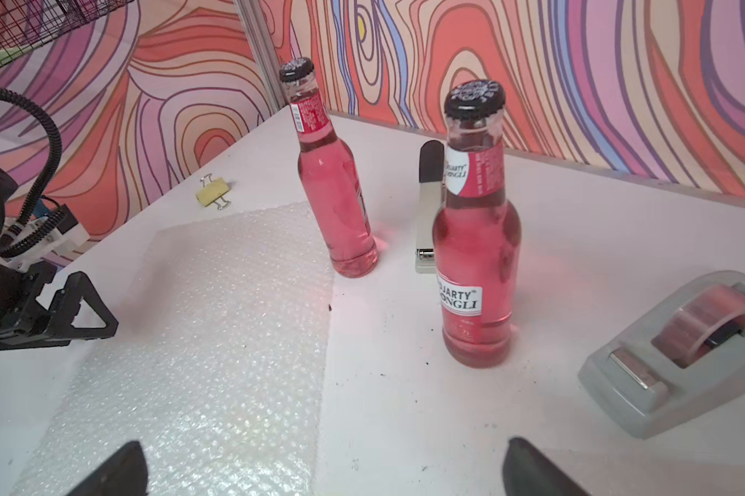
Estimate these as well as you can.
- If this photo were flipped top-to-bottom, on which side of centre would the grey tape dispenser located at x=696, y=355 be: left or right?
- right
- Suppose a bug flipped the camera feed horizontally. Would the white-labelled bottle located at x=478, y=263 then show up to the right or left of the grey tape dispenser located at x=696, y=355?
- right
